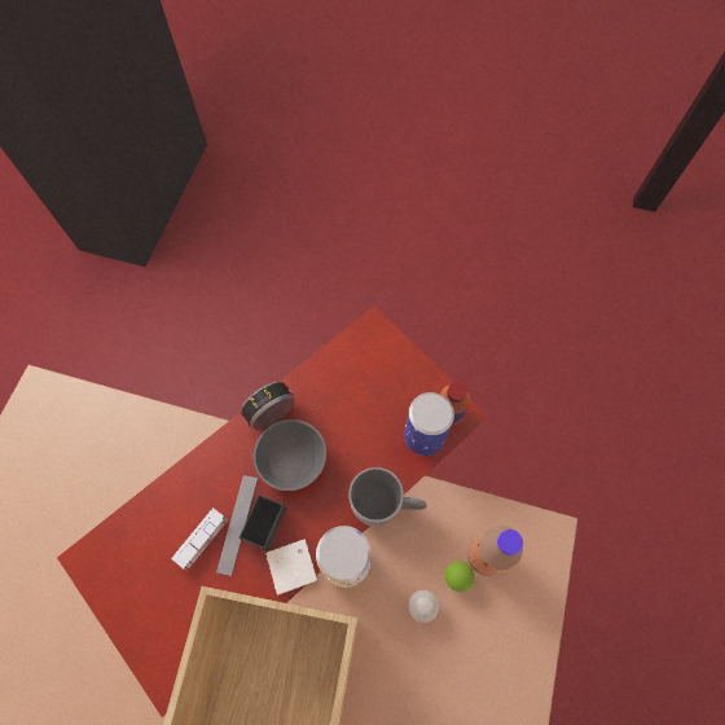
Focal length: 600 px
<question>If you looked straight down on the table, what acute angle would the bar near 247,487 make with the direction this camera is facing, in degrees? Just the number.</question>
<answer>12</answer>
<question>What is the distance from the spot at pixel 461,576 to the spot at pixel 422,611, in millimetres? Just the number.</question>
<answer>74</answer>
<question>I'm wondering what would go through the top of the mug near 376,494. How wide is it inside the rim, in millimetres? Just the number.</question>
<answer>74</answer>
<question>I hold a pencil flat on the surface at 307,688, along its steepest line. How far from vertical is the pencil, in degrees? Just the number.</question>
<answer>90</answer>
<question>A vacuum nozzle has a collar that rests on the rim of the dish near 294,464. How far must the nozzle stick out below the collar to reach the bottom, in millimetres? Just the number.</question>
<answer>35</answer>
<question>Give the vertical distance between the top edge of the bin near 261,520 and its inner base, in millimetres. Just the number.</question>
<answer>36</answer>
